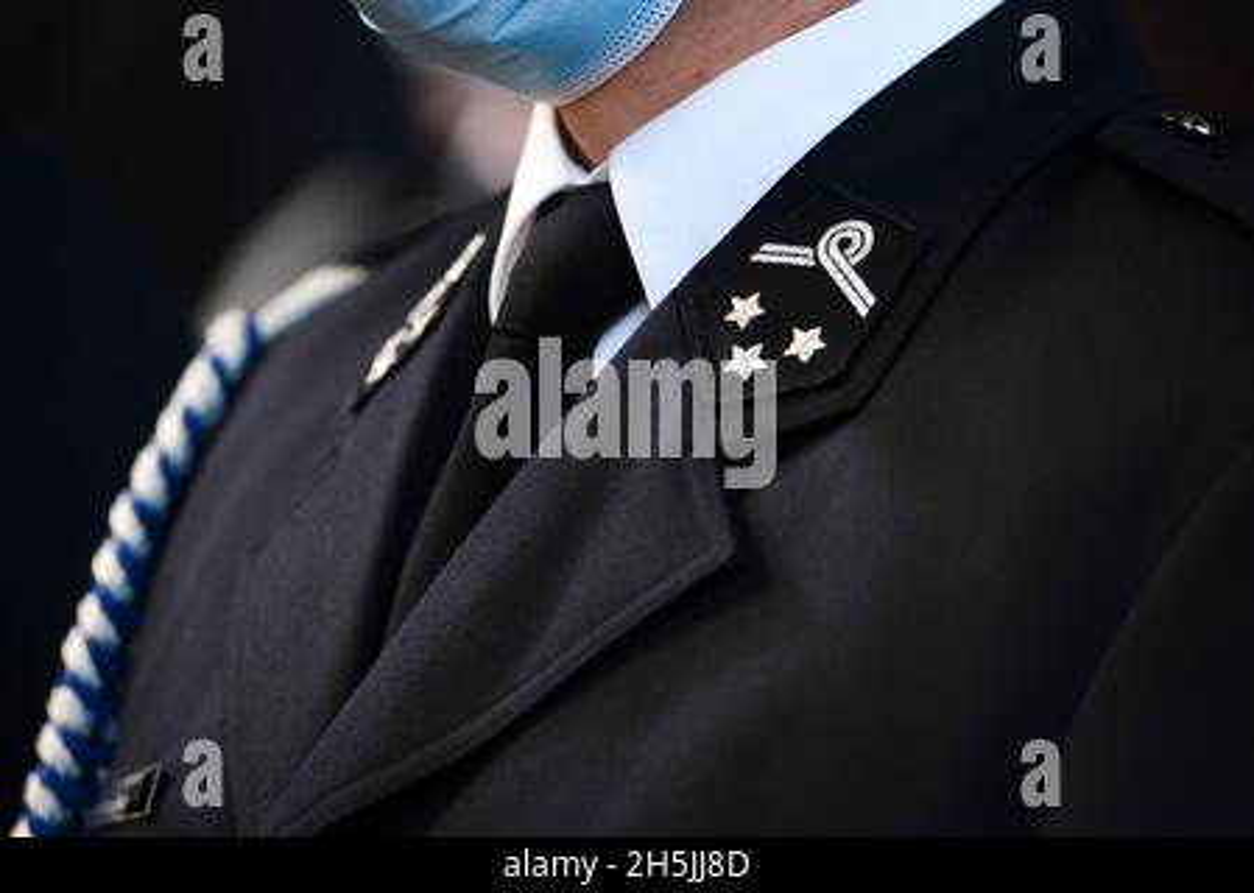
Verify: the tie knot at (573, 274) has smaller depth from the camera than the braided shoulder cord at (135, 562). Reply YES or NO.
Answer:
YES
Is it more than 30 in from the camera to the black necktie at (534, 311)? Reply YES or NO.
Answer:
YES
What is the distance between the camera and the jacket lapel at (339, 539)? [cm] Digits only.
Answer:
144.3
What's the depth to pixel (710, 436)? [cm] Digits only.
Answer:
131.4
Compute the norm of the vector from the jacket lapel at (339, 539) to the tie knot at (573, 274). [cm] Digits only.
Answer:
14.7
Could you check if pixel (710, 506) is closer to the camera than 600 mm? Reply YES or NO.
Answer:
NO
